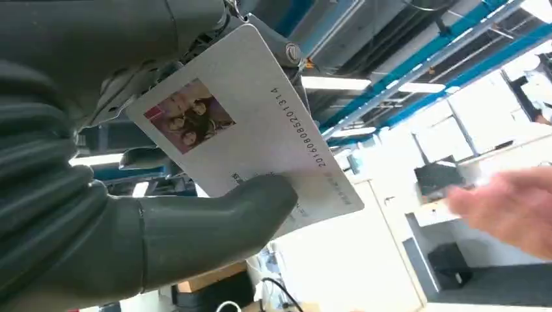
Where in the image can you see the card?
[254,130]

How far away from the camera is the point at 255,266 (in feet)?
2.987

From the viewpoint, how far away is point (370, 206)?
0.488 m
